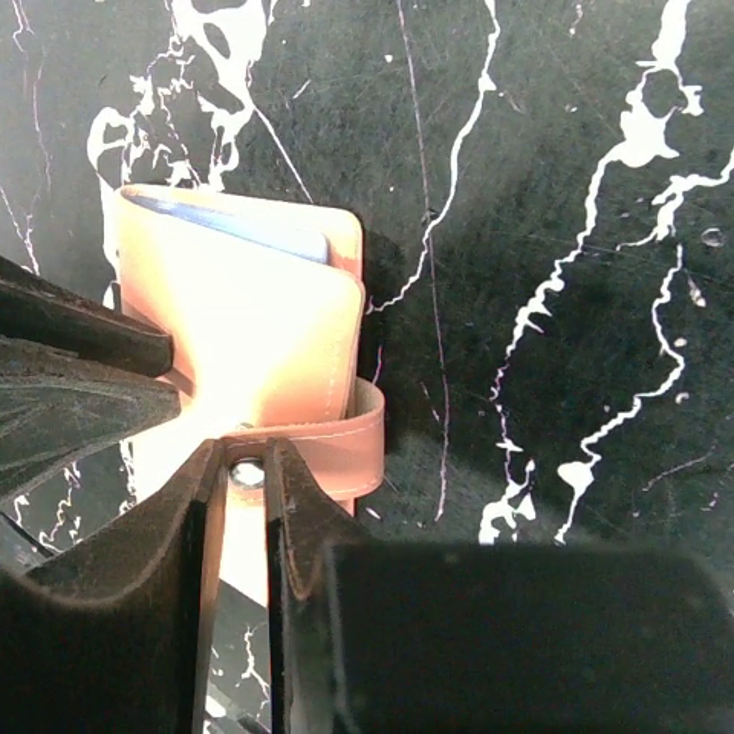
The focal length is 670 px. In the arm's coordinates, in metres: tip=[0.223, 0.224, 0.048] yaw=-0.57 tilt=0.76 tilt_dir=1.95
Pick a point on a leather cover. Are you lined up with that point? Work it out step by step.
Leather cover: at (254, 306)
Spot straight below the gripper: (258, 440)
Gap right in the image ≈ -0.011 m
Gap up in the image ≈ 0.026 m
Image right, in the arm's axes = (cos(yaw), sin(yaw)) = (cos(-0.57), sin(-0.57)) = (0.842, -0.540)
Image up, in the arm's axes = (-sin(yaw), cos(yaw)) = (0.540, 0.842)
Move = gap right × image right + gap up × image up = -0.011 × (0.842, -0.540) + 0.026 × (0.540, 0.842) = (0.005, 0.028) m
Goal = tip + move = (0.223, 0.224) + (0.005, 0.028) = (0.228, 0.252) m
Distance to move = √(0.005² + 0.028²) = 0.028 m
Lined up (within 0.02 m)? 0.028 ≥ 0.02, so no
